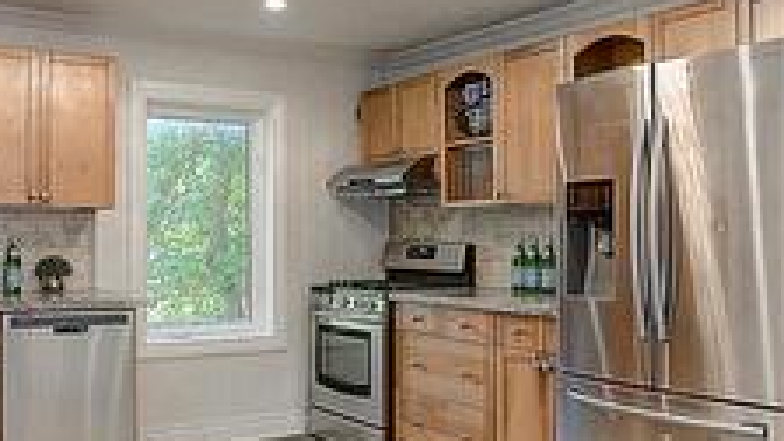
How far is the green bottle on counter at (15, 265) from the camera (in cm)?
477.3
